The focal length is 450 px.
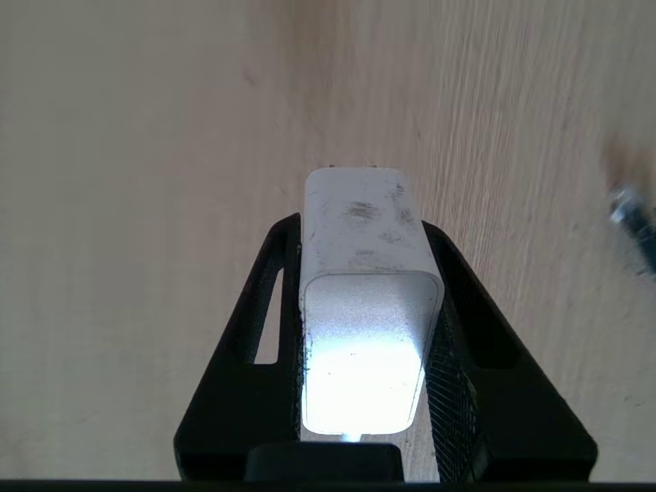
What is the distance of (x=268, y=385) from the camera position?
0.075 m

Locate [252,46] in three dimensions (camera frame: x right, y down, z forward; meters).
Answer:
(-0.031, -0.080, 0.179)

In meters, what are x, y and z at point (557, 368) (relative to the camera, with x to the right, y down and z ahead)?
(0.104, 0.056, 0.205)

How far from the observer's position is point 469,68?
18.3 centimetres

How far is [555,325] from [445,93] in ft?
0.371

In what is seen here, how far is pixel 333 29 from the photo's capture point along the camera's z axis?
179 millimetres

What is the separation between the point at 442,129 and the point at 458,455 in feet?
0.462

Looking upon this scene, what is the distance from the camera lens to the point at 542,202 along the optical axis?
193 mm

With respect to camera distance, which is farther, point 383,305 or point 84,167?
point 84,167

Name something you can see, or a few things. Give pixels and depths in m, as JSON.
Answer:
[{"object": "adapter", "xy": [368, 273], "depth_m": 0.088}, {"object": "plug", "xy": [631, 208], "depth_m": 0.194}]

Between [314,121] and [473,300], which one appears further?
[314,121]

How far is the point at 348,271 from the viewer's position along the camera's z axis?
88 millimetres

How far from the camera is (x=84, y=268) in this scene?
7.60 inches

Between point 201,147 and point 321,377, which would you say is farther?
point 201,147

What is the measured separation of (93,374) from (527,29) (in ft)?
0.783

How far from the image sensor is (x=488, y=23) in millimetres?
181

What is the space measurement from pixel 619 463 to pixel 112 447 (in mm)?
241

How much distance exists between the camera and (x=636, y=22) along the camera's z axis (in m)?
0.182
